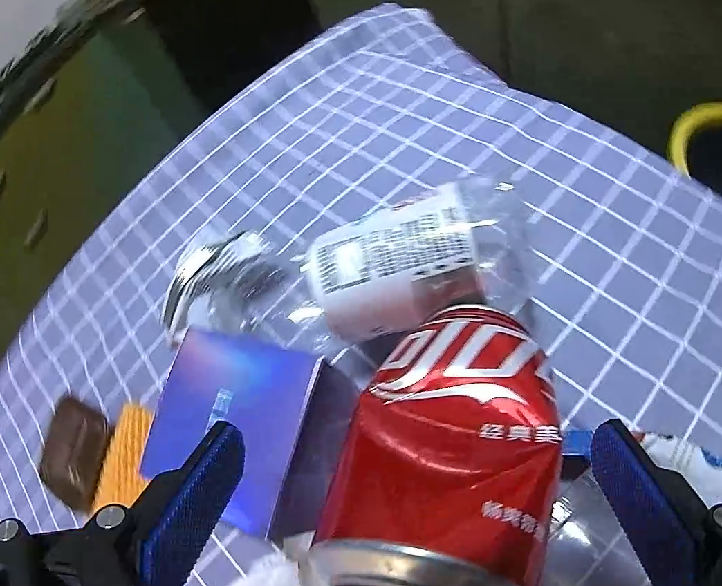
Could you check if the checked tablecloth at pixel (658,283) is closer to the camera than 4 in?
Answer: no
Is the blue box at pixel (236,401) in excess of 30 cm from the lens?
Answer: no
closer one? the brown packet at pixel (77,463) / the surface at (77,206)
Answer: The brown packet at pixel (77,463) is in front.
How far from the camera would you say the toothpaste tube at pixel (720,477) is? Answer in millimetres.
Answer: Somewhere near 139 mm.
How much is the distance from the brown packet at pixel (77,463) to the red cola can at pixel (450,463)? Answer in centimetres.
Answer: Best guess: 26.4 cm.
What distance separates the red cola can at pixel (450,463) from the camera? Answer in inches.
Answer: Somewhere near 4.2 in.
